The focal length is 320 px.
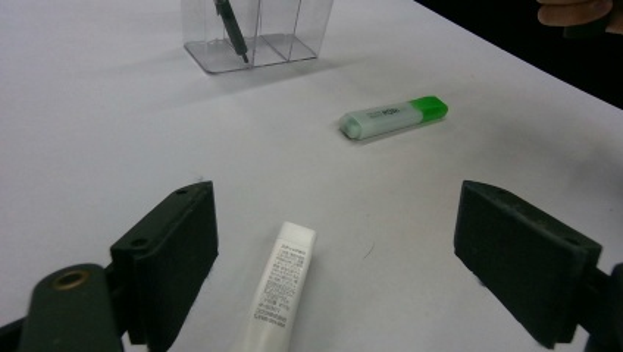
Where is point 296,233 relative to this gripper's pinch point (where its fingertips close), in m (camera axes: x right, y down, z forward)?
(-0.017, 0.022, 0.049)

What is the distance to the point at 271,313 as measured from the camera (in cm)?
13.2

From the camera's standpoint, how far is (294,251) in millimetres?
155

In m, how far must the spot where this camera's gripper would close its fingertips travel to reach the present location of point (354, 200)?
0.103

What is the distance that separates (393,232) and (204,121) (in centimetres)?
15.4

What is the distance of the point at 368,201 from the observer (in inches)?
8.53

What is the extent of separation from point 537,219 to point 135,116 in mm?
234

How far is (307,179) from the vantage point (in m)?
0.218

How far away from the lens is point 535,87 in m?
0.431

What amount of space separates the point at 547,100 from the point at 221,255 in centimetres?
44.9

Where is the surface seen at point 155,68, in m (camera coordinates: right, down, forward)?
(-0.131, -0.091, 0.265)

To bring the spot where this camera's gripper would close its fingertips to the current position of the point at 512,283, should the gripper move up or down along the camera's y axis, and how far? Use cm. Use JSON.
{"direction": "down", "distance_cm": 1.9}

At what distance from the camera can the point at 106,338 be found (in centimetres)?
4.6

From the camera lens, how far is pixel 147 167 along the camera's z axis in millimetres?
193

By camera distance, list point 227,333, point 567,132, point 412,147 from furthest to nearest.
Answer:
point 567,132
point 412,147
point 227,333

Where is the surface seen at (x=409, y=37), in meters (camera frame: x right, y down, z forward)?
(0.139, -0.198, 0.452)

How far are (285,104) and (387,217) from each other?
130mm

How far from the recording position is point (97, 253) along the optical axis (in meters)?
0.152

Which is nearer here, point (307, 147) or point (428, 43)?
point (307, 147)

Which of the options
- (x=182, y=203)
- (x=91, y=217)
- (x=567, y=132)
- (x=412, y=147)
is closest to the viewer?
(x=182, y=203)

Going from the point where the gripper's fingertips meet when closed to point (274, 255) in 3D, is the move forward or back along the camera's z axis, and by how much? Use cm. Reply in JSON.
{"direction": "forward", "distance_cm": 3.7}

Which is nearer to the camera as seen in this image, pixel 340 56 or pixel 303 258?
pixel 303 258

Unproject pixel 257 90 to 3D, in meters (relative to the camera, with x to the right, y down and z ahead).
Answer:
(-0.047, -0.075, 0.277)

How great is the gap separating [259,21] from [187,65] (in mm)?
74

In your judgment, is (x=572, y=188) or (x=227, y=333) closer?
(x=227, y=333)

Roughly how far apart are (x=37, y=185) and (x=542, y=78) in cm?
58.3

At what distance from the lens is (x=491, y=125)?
33.0cm
